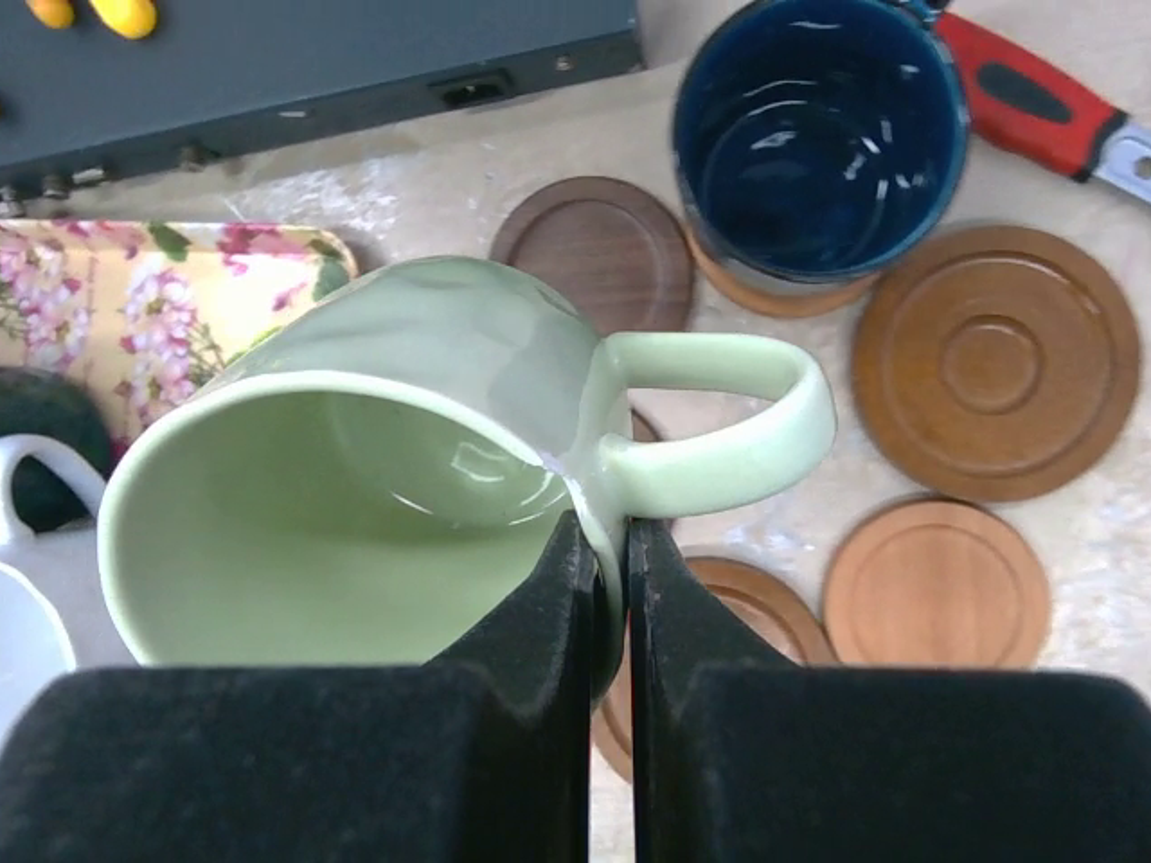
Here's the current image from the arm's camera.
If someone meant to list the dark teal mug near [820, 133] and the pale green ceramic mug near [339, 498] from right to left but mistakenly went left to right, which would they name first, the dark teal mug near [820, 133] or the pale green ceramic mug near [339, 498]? The pale green ceramic mug.
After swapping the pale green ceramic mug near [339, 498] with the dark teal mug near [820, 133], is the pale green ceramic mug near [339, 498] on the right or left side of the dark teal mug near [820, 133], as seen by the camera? Right.
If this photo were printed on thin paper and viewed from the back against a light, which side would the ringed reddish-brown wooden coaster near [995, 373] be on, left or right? Left.
